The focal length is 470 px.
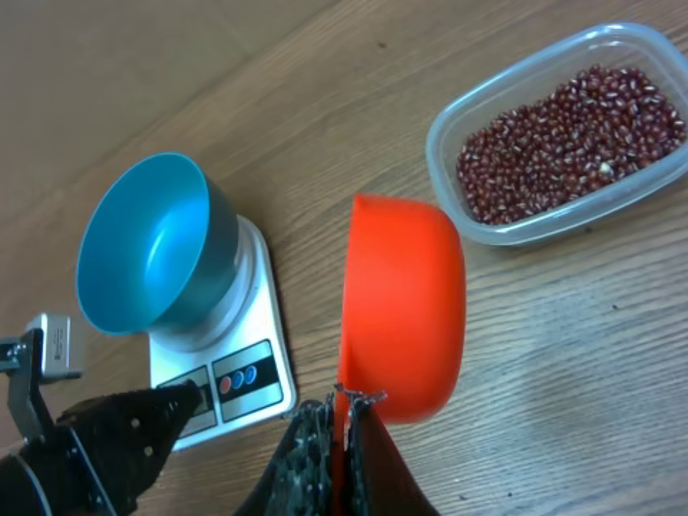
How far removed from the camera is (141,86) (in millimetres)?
591

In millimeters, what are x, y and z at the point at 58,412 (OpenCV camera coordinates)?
(-335, 181, 546)

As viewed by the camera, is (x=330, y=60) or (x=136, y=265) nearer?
(x=136, y=265)

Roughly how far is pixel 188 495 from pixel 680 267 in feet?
1.414

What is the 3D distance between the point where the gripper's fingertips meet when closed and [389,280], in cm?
3.2

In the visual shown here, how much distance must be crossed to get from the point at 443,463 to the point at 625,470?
0.366 ft

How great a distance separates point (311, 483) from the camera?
62 millimetres

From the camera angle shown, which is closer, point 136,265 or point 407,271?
point 407,271

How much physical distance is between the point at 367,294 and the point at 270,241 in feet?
1.238

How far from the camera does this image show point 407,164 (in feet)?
1.371

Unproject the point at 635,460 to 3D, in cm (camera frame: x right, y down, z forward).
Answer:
(17.3, 12.0, 27.2)

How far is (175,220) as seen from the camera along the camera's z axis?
1.548ft

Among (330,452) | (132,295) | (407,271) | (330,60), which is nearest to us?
(330,452)

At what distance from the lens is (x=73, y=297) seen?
23.74 inches

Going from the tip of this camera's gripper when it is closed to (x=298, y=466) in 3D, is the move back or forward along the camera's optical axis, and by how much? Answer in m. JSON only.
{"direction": "back", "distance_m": 0.029}

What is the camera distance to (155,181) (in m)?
0.447

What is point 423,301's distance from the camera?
0.101 meters

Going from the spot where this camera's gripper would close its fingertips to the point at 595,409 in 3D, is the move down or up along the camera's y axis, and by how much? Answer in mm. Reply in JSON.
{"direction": "down", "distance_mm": 61}

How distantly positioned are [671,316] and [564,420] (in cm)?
9.4

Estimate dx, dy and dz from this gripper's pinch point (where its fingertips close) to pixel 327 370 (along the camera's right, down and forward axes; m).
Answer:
(-0.015, 0.060, 0.296)

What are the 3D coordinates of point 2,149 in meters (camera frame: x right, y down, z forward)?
(-0.470, -0.149, 0.638)

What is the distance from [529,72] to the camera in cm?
31.3

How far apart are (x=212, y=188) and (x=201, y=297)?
9.1 cm

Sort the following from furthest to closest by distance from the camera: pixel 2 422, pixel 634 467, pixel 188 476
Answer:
pixel 2 422, pixel 188 476, pixel 634 467

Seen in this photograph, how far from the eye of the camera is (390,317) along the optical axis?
10.0cm

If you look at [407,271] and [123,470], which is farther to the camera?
[123,470]

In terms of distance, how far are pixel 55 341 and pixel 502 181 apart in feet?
1.019
